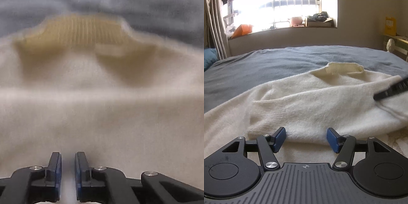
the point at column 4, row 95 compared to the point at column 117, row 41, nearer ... the point at column 4, row 95
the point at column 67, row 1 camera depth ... 37.7 centimeters
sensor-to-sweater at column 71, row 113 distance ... 19.5 centimeters
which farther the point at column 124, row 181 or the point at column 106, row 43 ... the point at column 106, row 43
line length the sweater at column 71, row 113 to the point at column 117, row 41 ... 9.9 centimeters
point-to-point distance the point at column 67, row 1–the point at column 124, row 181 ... 35.9 centimeters
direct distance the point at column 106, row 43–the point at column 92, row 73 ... 4.3 centimeters
